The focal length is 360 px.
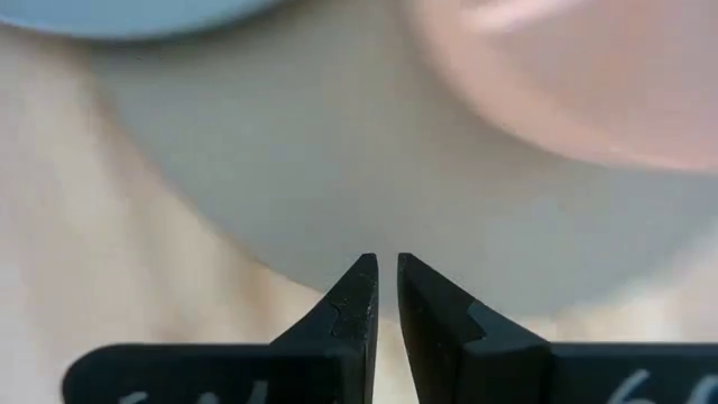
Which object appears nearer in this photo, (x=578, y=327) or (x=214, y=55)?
(x=214, y=55)

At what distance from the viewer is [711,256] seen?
0.606 feet

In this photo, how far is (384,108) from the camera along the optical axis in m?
0.162

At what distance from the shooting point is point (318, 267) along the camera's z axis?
158mm

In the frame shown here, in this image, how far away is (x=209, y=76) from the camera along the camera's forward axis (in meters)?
0.152

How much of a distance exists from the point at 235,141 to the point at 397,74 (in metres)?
0.077

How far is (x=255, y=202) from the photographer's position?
0.509ft

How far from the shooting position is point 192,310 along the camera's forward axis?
152mm

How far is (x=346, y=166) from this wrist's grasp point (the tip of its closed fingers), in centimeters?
6.3

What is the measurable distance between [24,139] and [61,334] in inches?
3.17

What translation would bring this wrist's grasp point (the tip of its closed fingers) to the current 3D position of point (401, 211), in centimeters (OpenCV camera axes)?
(1.0, -1.5, 5.3)

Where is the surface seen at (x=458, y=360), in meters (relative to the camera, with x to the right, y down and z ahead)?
(0.018, 0.028, 0.065)

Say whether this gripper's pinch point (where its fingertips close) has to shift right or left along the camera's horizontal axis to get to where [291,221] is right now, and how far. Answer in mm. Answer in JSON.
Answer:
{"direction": "left", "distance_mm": 38}

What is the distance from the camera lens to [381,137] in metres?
0.162

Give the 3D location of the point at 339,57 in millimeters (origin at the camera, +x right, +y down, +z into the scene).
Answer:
(-7, -64, 159)

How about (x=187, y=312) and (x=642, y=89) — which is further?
(x=642, y=89)

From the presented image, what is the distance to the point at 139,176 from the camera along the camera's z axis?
0.491ft

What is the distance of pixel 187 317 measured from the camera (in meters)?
0.152

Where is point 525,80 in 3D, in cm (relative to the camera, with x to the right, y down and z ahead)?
(8.0, -5.8, 17.0)

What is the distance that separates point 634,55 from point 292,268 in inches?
7.69

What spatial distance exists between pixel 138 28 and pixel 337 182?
0.315 ft

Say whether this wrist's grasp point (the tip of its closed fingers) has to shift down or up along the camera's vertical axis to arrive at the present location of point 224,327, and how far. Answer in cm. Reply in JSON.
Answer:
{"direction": "down", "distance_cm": 3.4}

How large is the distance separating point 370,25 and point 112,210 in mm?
136

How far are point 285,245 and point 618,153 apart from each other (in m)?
0.166

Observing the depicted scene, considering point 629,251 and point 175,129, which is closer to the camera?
point 175,129
